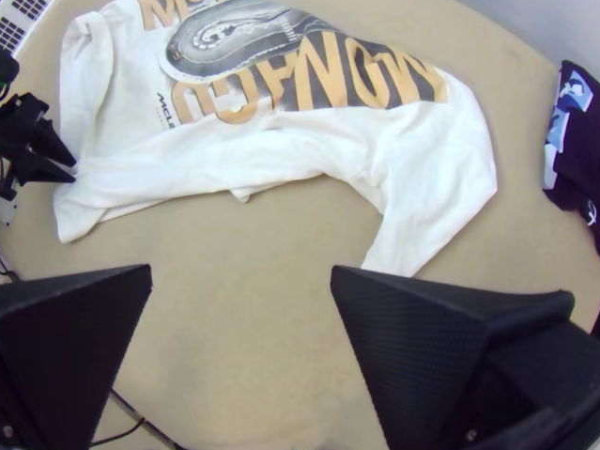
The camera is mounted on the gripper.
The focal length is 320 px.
Given the spot at pixel x=276, y=431 and the t-shirt seen at x=432, y=163, return the one closer to the camera. Answer: The t-shirt seen at x=432, y=163.
Given the spot at pixel x=480, y=149 and the spot at pixel x=201, y=13, return the one closer to the camera. Answer: The spot at pixel x=480, y=149.
Estimate how far from the lens the spot at pixel x=291, y=64 is. Roughly is fine. Spell it out. Answer: Fourteen inches.
What is the depth value of the spot at pixel x=496, y=142? Roughly is fine. Spell it out. Answer: Fourteen inches.
More than 5 inches between the camera and the spot at pixel x=32, y=135? Answer: Yes.
is the spot at pixel x=247, y=142 closer than 9 inches to the camera Answer: No.
